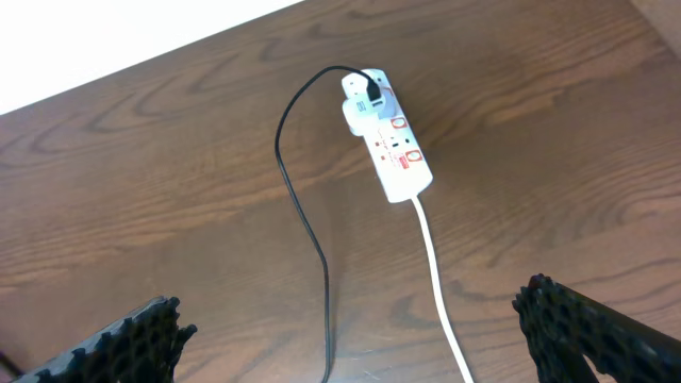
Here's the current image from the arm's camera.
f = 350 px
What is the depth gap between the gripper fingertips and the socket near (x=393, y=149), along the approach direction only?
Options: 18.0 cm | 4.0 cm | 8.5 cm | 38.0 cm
38.0 cm
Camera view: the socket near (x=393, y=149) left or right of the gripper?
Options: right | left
right
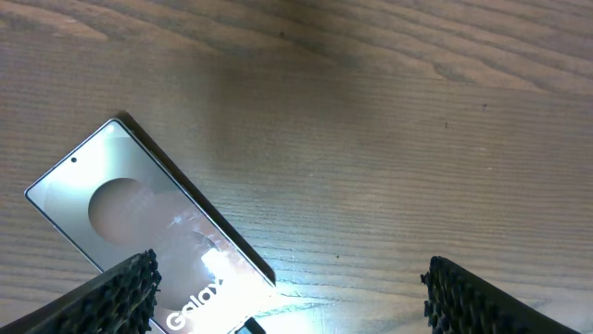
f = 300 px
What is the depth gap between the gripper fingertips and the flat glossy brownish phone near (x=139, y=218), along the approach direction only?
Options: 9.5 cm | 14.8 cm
9.5 cm
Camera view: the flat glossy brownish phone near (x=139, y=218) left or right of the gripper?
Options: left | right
left
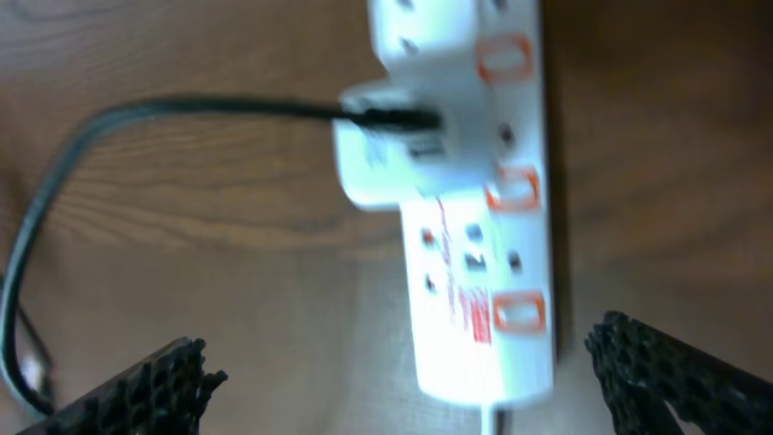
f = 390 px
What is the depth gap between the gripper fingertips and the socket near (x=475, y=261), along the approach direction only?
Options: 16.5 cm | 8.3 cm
8.3 cm
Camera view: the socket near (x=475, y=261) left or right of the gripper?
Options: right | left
right
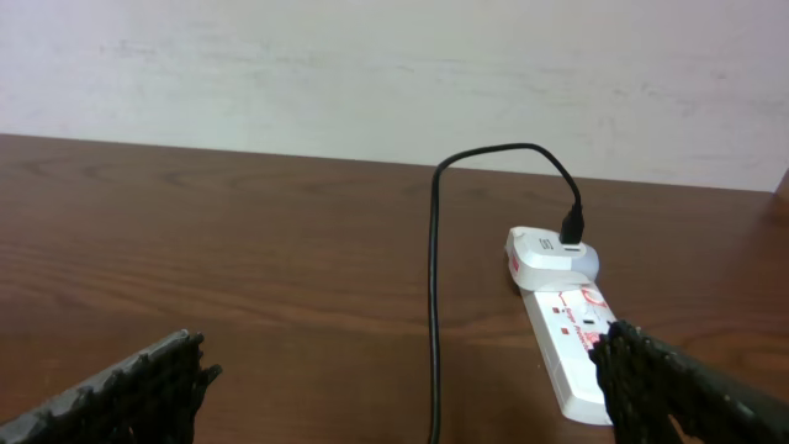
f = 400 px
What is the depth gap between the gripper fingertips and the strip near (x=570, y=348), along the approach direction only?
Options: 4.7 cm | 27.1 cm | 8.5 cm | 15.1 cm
15.1 cm
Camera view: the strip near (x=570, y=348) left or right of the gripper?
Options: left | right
right
